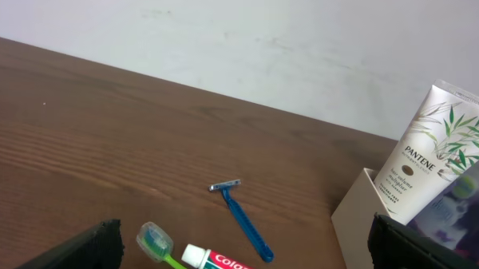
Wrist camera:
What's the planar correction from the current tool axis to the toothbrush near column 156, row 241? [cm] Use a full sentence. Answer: To line the gripper up with the toothbrush near column 156, row 241 in its own frame, it should move 7.9cm to the left and 12.2cm down.
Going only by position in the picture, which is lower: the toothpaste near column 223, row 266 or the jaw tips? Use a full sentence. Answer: The toothpaste near column 223, row 266 is lower in the picture.
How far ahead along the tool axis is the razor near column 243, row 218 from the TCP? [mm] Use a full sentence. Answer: To be level with the razor near column 243, row 218, the gripper must still advance 167mm.
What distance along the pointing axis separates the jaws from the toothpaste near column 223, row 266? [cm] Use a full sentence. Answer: Projected onto the approach axis, the distance from the fingertips to the toothpaste near column 223, row 266 comes to 9.3cm.
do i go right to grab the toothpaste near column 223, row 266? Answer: No.
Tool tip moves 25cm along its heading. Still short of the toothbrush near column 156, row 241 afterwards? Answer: No.
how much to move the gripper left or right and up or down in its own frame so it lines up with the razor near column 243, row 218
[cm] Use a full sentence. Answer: The alignment correction needed for the razor near column 243, row 218 in the gripper frame is 0.3cm to the right and 15.1cm down.
